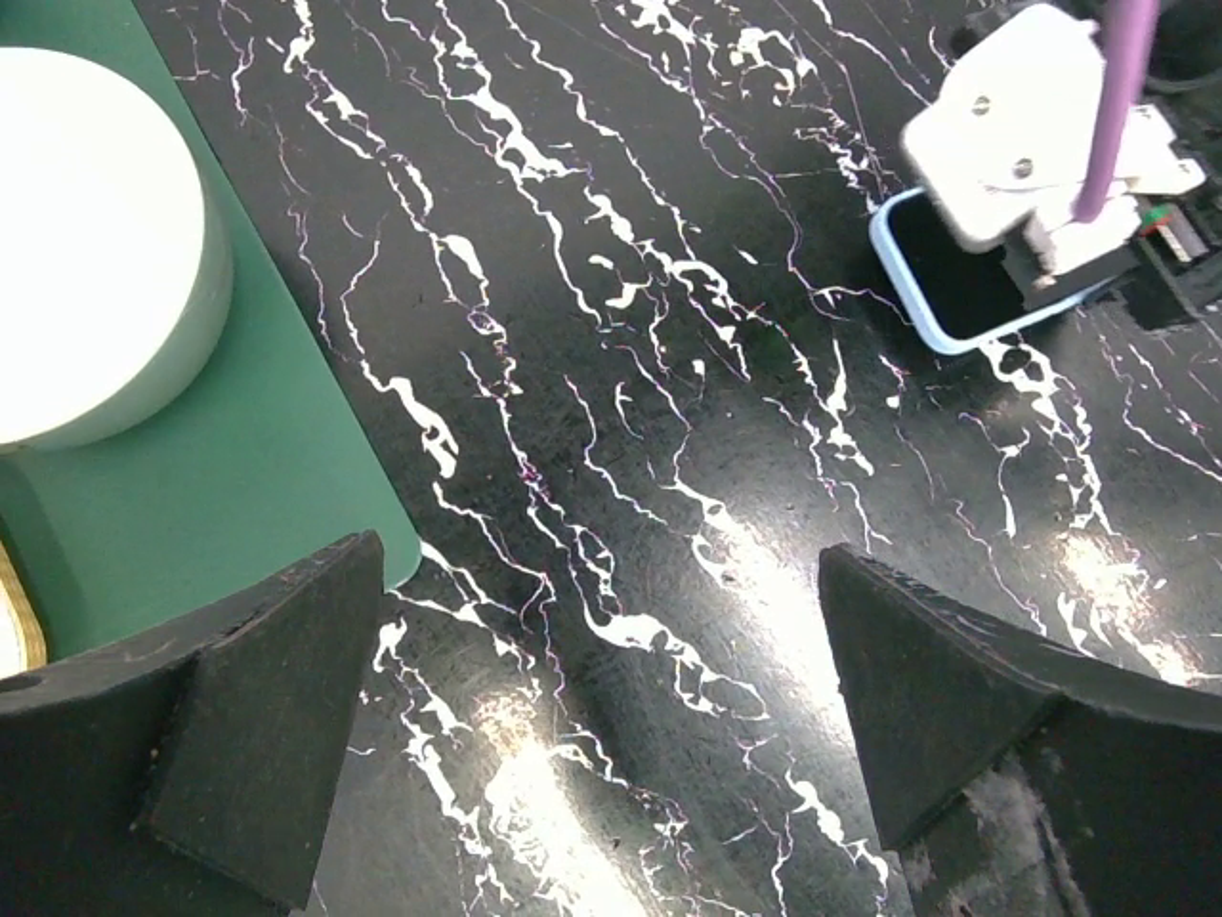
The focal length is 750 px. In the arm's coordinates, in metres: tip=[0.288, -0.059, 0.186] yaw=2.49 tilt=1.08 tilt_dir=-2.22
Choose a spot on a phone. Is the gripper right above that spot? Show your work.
Phone: at (961, 297)
Spot straight below the gripper: (603, 598)
Gap right in the image ≈ 0.153 m
Gap up in the image ≈ 0.129 m
Image right, in the arm's axes = (cos(yaw), sin(yaw)) = (cos(2.49), sin(2.49)) = (-0.795, 0.606)
Image up, in the arm's axes = (-sin(yaw), cos(yaw)) = (-0.606, -0.795)
Move = gap right · image right + gap up · image up = 0.153 · (-0.795, 0.606) + 0.129 · (-0.606, -0.795) = (-0.200, -0.010) m
Target = tip + move = (0.288, -0.059) + (-0.200, -0.010) = (0.088, -0.069) m
Distance to move = √((-0.200)² + (-0.010)²) = 0.200 m
Lined up (within 0.02 m)? 0.200 ≥ 0.02, so no
